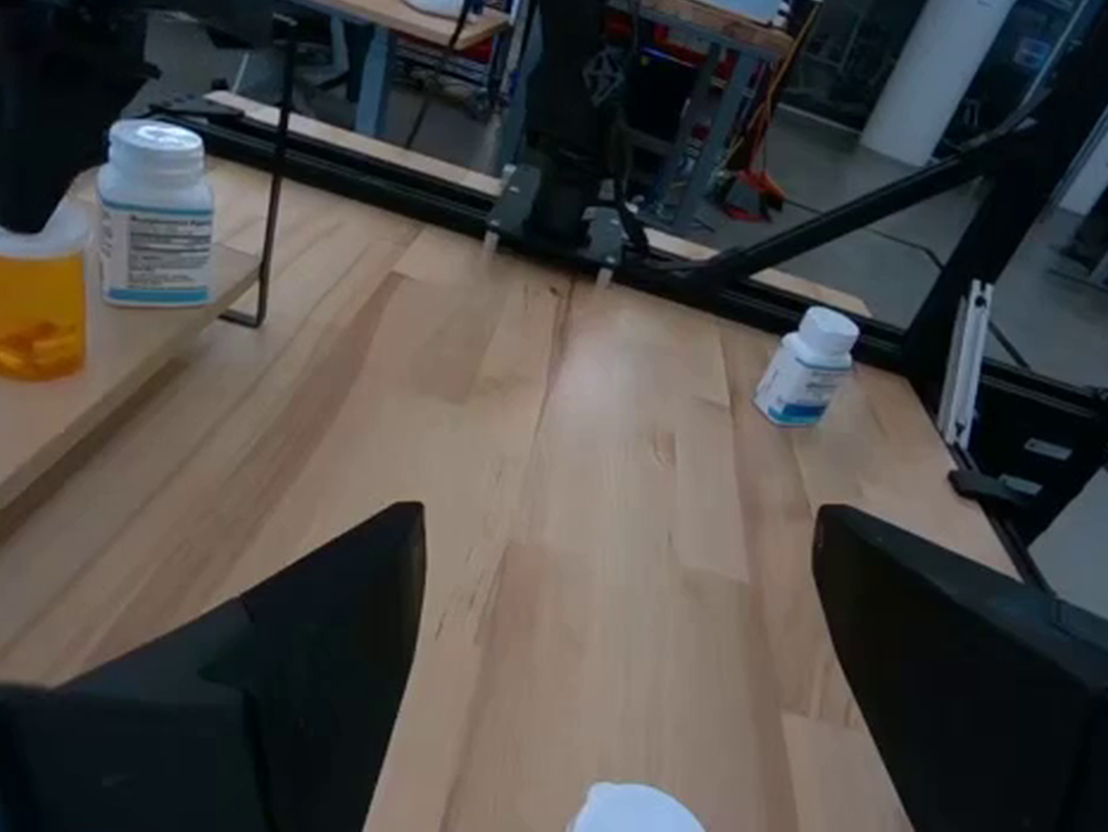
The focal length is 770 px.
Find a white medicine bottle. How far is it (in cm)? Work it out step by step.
Pixel: (809, 367)
Opposite edges: (779, 424), (838, 313)
Size in pixels = sqrt((838 - 779)**2 + (424 - 313)**2) = 126 px
Physical size ~ 9.2 cm
Distance = focal length * physical size / size in pixels = 770 * 9.2 / 126 = 56.2 cm
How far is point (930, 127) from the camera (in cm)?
497.8
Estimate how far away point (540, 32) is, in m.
0.581
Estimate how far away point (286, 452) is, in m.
0.400
